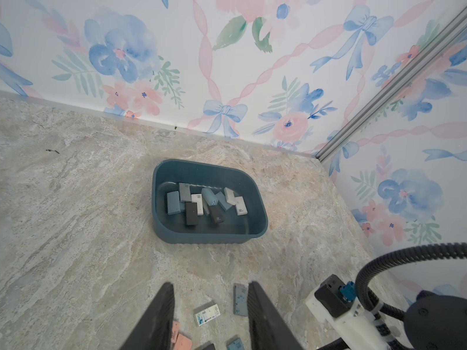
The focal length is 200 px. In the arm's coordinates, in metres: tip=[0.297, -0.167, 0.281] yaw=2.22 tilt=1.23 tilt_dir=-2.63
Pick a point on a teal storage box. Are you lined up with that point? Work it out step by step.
Teal storage box: at (208, 239)
Where the gripper would land if lowered vertically: (140, 340)
Error right in the image ≈ 0.083 m
Error up in the image ≈ 0.139 m
Image right, in the arm's axes = (cos(yaw), sin(yaw)) = (cos(2.22), sin(2.22)) = (-0.605, 0.797)
Image up, in the arm's axes = (-sin(yaw), cos(yaw)) = (-0.797, -0.605)
Move = error right · image right + error up · image up = 0.083 · (-0.605, 0.797) + 0.139 · (-0.797, -0.605) = (-0.161, -0.018) m
Target = tip + move = (0.297, -0.167) + (-0.161, -0.018) = (0.136, -0.185) m
Distance to move = √((-0.161)² + (-0.018)²) = 0.162 m
Lined up (within 0.02 m)? 0.162 ≥ 0.02, so no
